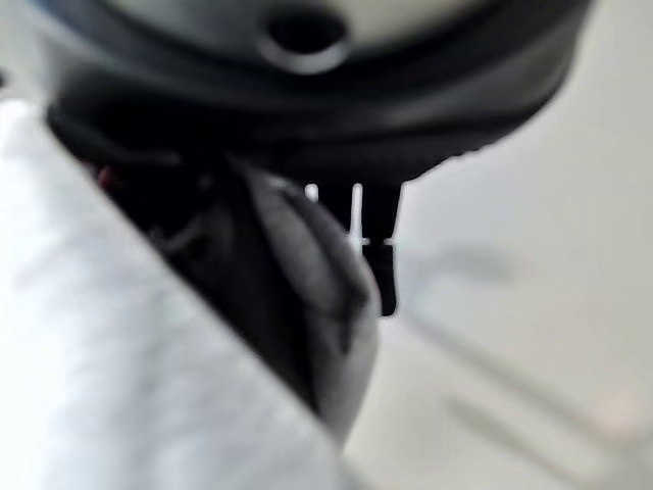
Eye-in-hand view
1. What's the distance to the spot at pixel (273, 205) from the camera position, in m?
About 0.062 metres
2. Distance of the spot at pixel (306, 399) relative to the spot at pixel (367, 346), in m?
About 0.016 metres
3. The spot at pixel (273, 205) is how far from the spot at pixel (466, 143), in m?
About 0.040 metres
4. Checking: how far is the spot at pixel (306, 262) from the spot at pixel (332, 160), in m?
About 0.021 metres
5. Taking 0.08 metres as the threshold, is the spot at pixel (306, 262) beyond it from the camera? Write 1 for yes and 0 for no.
0
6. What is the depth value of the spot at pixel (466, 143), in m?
About 0.061 metres
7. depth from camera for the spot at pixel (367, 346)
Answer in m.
About 0.066 metres
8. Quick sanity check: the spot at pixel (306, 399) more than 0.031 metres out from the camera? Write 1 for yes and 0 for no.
1
